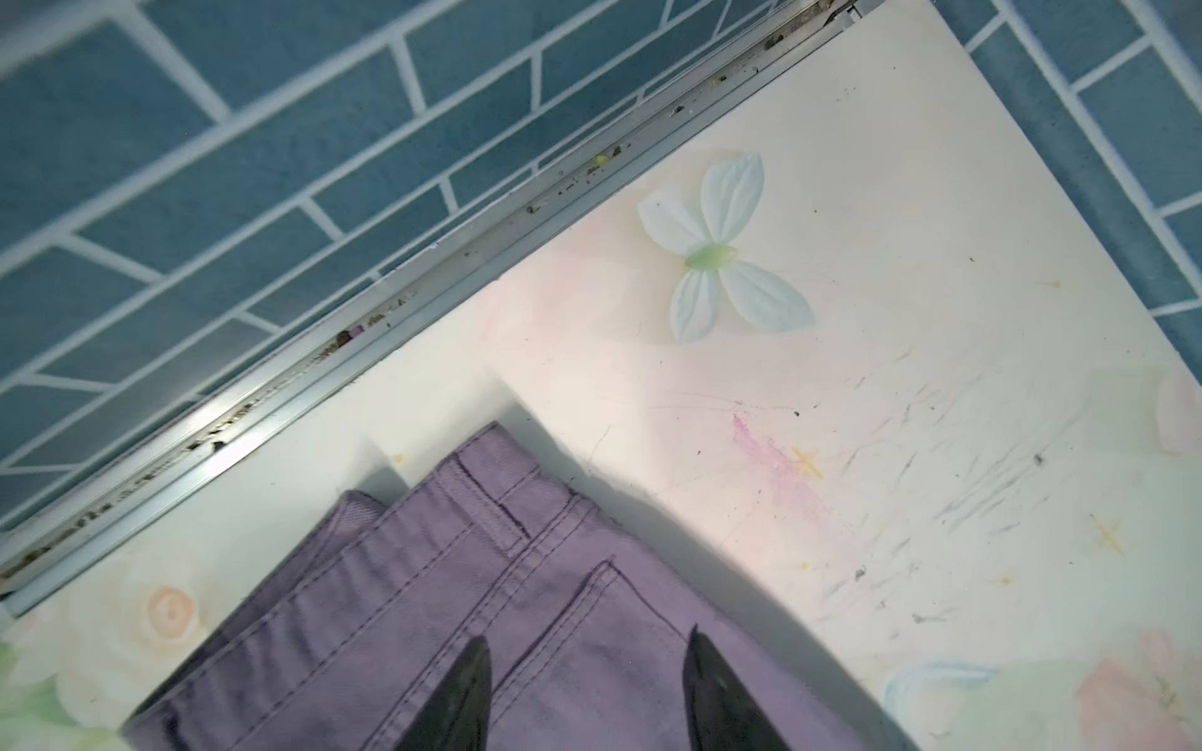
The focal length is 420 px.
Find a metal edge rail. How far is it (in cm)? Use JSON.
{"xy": [465, 261], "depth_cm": 23.8}
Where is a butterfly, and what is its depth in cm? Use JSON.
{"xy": [695, 233], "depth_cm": 25.0}
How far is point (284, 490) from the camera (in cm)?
21.5
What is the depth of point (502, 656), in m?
0.212
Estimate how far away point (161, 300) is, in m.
0.176
